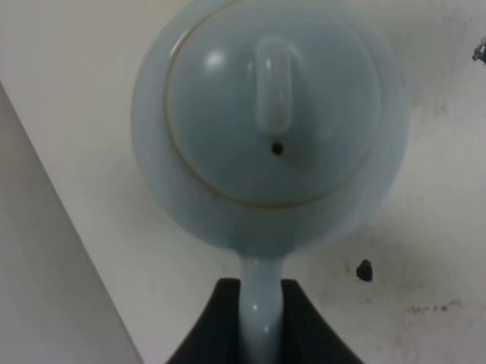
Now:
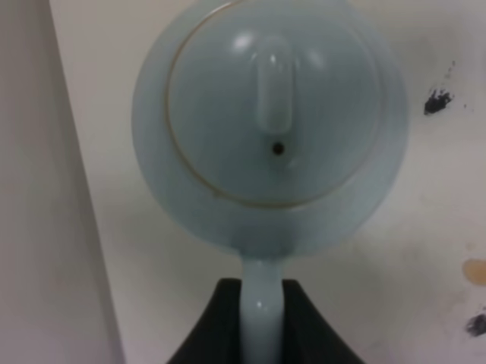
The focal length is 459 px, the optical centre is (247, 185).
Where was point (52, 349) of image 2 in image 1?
[44, 282]
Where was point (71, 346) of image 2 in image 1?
[60, 277]
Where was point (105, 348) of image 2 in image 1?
[84, 271]
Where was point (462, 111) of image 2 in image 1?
out of view
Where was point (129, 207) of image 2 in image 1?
[60, 147]
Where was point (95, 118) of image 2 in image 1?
[14, 83]
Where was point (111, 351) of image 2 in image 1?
[88, 271]
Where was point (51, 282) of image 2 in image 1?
[27, 229]
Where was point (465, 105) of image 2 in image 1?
out of view
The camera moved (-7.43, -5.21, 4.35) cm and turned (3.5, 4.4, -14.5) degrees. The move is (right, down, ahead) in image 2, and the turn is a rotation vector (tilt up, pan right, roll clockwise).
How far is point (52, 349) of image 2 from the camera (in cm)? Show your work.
In image 1: (44, 282)
Lens distortion: small
With the camera's turn undone = (44, 282) rotated by (-3.5, -4.4, 14.5) degrees = (-25, 254)
Parallax in y = 254 - 349 = -95 px
Pixels from centre = 254 - 185 = 69 px
Depth = (focal length * move down - pixels from centre * move ahead) / parallax = (459 * (-5.21) - 69 * 4.35) / (-95) = (-2391.39 - 300.15) / (-95) = -2691.54 / (-95) = 28.3 cm
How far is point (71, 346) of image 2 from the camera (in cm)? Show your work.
In image 1: (60, 277)
Lens distortion: small
With the camera's turn undone = (60, 277) rotated by (-3.5, -4.4, 14.5) degrees = (-6, 253)
Parallax in y = 253 - 346 = -93 px
Pixels from centre = 253 - 185 = 68 px
Depth = (focal length * move down - pixels from centre * move ahead) / parallax = (459 * (-5.21) - 68 * 4.35) / (-93) = (-2391.39 - 295.8) / (-93) = -2687.19 / (-93) = 28.9 cm
